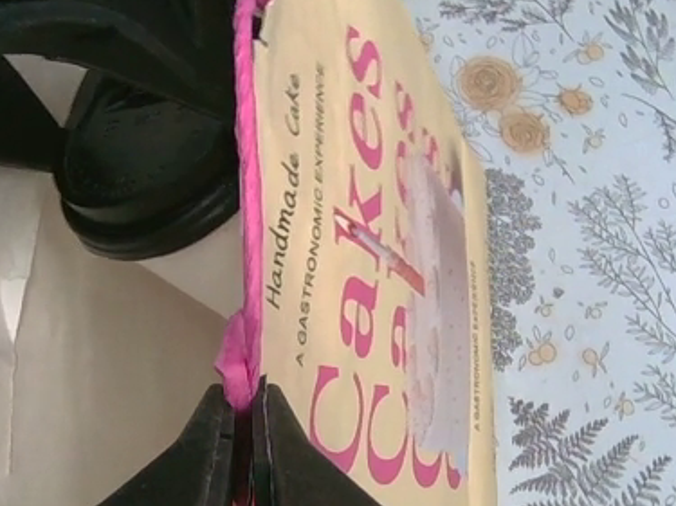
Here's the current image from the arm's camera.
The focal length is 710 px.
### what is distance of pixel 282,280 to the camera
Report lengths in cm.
15.0 cm.

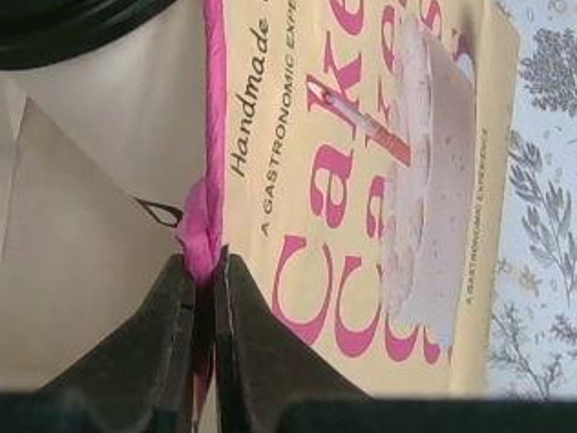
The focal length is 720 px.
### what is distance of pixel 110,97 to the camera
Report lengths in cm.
17.3 cm.

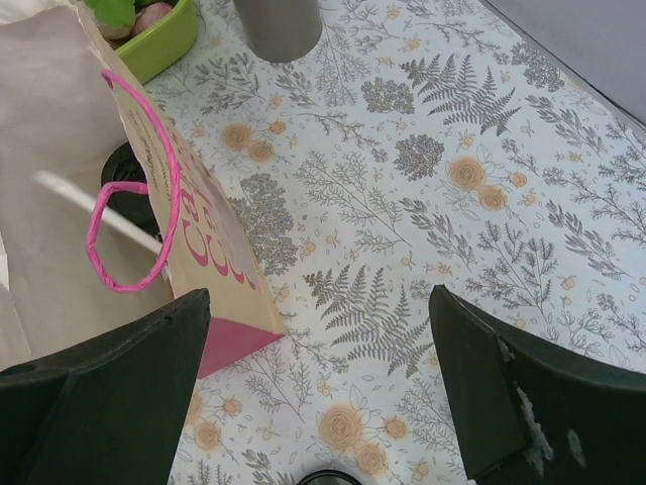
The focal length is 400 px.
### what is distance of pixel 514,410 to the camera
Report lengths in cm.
8.4 cm.

